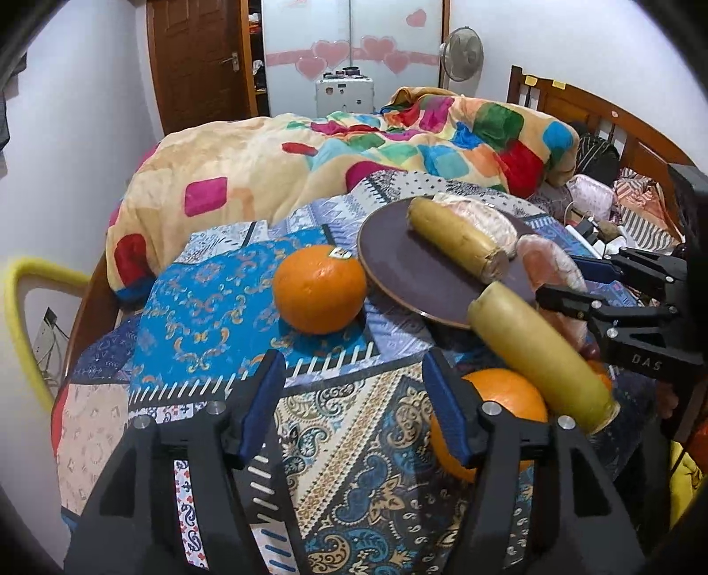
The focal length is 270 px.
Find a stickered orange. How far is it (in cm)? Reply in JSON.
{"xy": [320, 290], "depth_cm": 16.5}
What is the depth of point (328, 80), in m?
1.316
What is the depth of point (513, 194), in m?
0.553
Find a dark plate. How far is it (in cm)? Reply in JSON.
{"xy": [398, 266], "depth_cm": 23.3}
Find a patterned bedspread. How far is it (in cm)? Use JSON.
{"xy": [213, 288], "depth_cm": 23.2}
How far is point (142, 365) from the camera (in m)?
0.173
